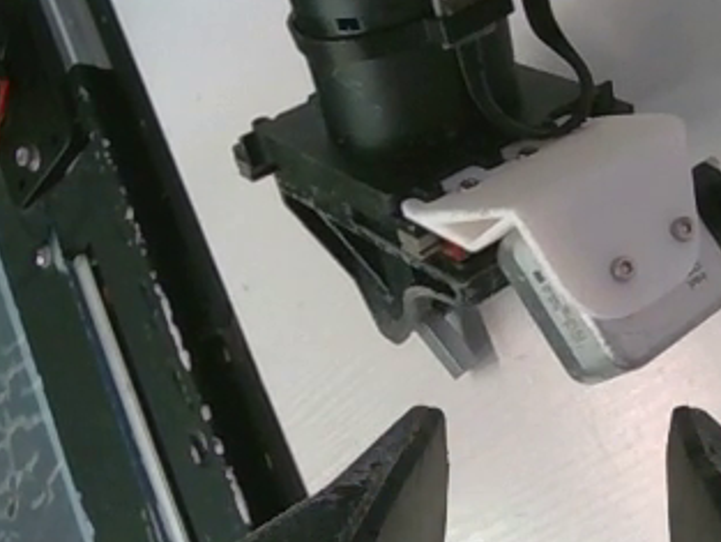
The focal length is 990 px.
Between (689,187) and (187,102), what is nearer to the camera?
(689,187)

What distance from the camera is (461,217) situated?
22.8 centimetres

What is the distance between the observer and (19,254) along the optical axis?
1.969 feet

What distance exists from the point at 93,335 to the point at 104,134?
10.3 cm

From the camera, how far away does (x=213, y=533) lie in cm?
48.0

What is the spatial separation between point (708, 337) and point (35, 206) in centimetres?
40.5

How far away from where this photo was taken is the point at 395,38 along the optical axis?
0.829ft

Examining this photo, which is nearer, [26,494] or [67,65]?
[67,65]

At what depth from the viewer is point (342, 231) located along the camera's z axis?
31.8cm

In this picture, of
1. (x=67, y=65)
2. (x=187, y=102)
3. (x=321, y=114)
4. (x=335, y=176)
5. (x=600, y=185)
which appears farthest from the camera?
(x=67, y=65)

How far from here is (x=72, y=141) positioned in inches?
21.80

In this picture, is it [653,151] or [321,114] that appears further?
[321,114]

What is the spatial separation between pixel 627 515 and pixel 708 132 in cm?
13.0

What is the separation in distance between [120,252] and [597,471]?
0.964ft

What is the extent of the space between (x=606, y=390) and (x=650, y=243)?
129 millimetres

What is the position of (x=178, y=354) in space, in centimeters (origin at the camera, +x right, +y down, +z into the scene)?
(-8.3, 4.0, 49.9)

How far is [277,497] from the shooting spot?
46.2cm

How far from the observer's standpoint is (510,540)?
0.359 m

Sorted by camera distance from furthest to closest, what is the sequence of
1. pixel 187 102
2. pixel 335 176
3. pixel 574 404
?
pixel 187 102
pixel 574 404
pixel 335 176

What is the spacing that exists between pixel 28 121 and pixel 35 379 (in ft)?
0.459

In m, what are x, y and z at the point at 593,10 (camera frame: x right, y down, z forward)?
(0.080, -0.089, 0.335)

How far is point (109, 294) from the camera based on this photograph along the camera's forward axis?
54.2cm

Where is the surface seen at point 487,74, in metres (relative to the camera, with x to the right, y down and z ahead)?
(0.034, -0.051, 0.262)
